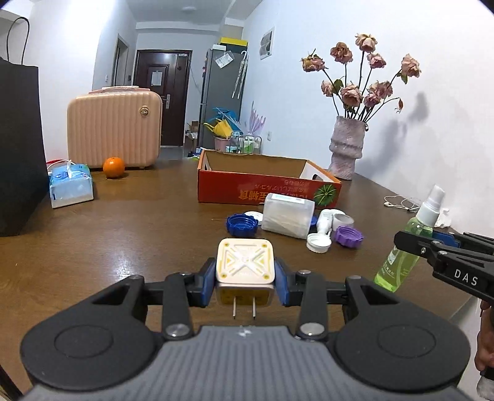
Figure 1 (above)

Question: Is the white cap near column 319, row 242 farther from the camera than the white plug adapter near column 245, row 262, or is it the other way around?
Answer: the white cap

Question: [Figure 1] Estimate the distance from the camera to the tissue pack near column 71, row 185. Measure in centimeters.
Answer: approx. 38.0 cm

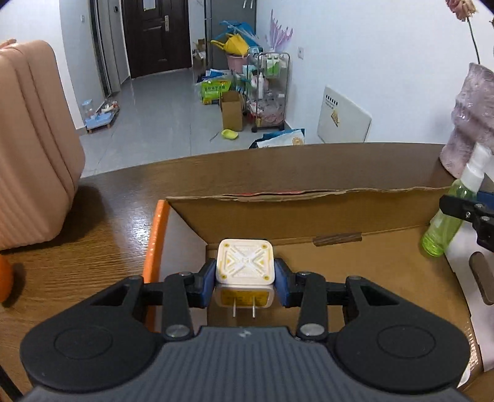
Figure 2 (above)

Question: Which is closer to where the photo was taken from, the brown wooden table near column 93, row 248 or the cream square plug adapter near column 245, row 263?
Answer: the cream square plug adapter

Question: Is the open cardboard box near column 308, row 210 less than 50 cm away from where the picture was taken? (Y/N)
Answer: Y

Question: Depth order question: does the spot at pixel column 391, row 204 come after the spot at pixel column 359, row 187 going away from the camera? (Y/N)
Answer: N

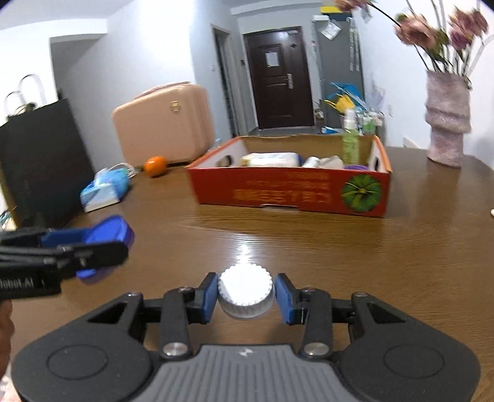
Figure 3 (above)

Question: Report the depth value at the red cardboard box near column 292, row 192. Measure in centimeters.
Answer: approx. 35.3 cm

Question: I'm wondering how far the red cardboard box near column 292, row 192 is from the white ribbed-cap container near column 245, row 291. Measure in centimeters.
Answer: approx. 23.7 cm

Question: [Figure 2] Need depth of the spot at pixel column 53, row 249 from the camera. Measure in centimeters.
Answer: approx. 20.7 cm

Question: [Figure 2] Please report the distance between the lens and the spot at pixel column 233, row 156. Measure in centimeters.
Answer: approx. 33.1 cm

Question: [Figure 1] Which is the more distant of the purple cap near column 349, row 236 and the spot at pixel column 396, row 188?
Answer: the spot at pixel column 396, row 188

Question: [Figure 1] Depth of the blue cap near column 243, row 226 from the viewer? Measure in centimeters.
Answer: approx. 38.1 cm

